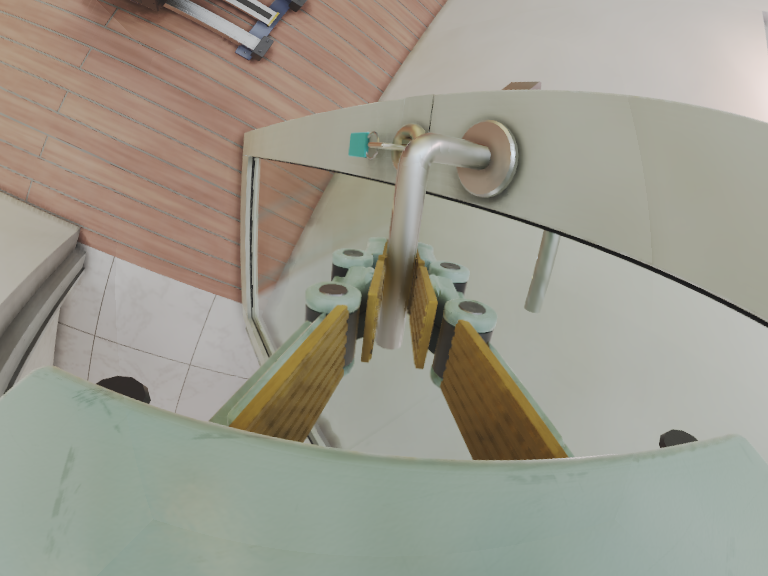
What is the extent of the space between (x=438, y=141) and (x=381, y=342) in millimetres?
116

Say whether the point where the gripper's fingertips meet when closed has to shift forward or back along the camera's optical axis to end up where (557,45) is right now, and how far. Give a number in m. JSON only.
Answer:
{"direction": "forward", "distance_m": 0.396}

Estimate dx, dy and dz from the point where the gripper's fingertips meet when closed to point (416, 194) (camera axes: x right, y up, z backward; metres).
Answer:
(0.008, 0.040, 0.034)

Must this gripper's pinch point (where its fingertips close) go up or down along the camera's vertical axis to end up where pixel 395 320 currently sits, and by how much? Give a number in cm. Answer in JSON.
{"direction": "down", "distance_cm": 2.5}

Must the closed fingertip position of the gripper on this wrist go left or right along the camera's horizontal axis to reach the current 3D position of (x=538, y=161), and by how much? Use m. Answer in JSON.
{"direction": "right", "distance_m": 0.075}

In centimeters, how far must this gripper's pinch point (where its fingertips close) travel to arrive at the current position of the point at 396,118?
15.2

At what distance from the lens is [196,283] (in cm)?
107.5

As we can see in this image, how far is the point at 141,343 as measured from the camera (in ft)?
3.37

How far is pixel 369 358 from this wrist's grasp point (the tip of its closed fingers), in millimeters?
71

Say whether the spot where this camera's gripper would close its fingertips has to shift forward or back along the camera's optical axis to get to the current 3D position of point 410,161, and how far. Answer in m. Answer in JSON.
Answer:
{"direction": "back", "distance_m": 0.040}

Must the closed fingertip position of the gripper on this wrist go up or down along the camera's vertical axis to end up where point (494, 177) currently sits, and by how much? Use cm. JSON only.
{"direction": "up", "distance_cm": 5.6}

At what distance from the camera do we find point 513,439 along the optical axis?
2.98 inches

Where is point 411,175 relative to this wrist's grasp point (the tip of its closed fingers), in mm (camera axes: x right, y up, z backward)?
(6, 48, 38)

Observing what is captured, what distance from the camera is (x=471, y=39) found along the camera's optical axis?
0.86 meters

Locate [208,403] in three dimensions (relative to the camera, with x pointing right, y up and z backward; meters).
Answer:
(-0.745, -0.490, -1.264)

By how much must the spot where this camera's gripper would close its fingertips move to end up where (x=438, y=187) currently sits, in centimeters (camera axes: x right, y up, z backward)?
(3.1, 6.4, -3.3)

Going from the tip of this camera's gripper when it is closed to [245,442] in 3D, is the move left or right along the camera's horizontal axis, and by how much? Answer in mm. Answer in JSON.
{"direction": "left", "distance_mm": 22}

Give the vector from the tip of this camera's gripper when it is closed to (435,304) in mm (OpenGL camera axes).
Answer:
(12, -13, 70)
